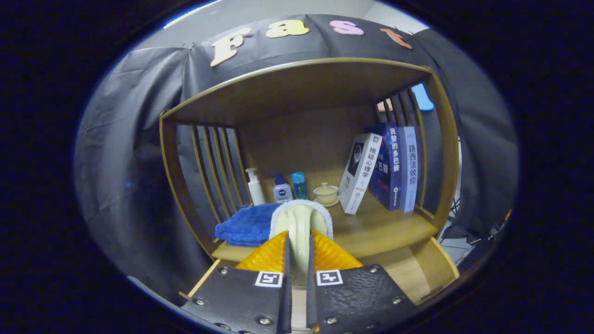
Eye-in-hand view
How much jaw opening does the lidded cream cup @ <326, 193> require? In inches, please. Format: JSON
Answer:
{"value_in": 3}
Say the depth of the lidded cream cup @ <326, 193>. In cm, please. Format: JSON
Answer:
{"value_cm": 45}
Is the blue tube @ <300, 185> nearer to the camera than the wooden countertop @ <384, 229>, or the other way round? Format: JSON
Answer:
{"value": "wooden countertop"}
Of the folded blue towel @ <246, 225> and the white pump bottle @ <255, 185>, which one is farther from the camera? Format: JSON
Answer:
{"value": "white pump bottle"}
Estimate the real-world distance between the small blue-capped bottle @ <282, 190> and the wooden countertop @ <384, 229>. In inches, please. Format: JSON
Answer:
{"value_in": 13}
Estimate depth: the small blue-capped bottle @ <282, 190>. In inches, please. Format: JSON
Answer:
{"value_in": 19}
